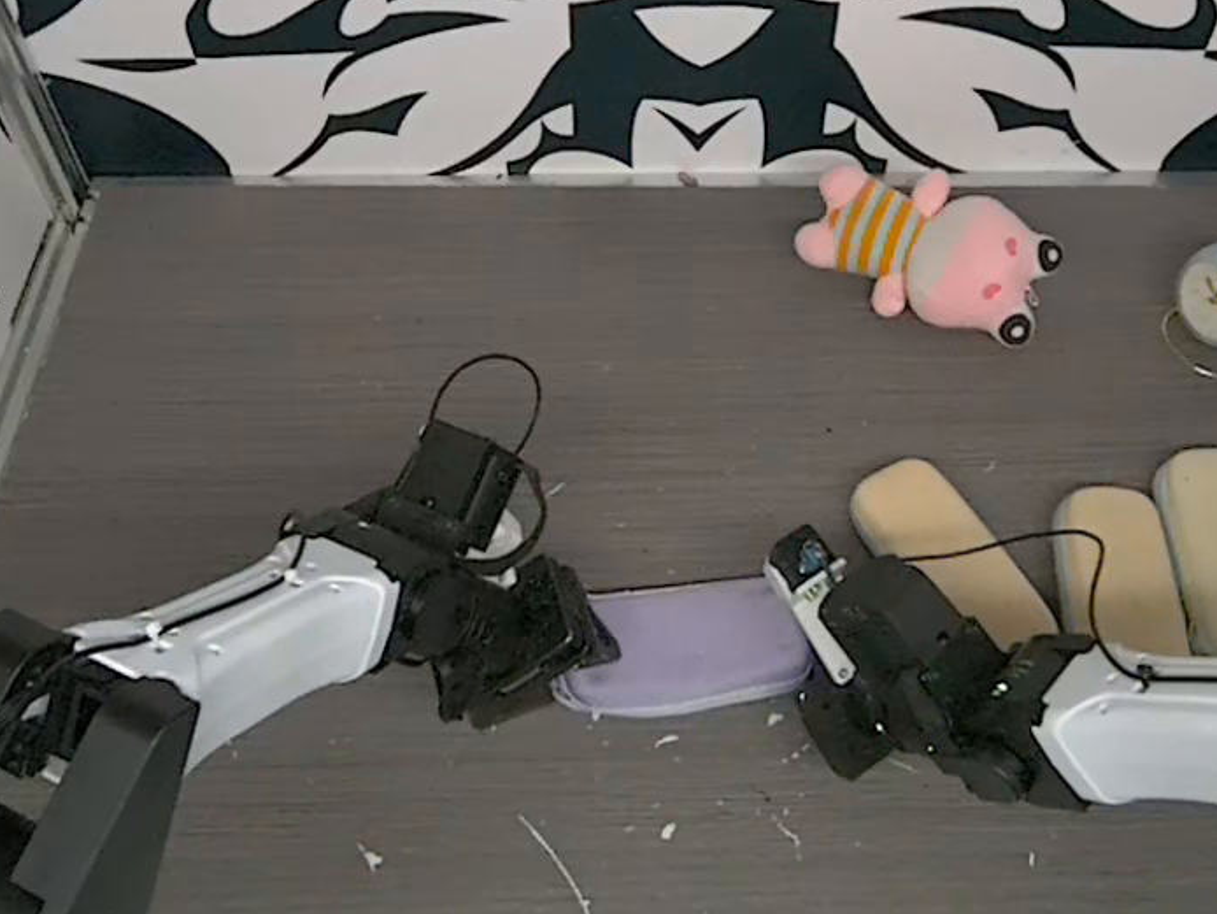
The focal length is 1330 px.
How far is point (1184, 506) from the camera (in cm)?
97.8
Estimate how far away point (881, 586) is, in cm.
71.8
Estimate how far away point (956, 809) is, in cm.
87.0
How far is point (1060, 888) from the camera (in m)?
0.844
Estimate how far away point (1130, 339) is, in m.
1.114
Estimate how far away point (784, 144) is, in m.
1.241
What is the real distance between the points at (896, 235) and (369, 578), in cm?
60.8
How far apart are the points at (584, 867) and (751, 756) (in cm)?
13.1
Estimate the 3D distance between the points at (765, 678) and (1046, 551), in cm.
23.7
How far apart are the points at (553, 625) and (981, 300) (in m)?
0.474
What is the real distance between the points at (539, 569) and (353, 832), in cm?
21.0
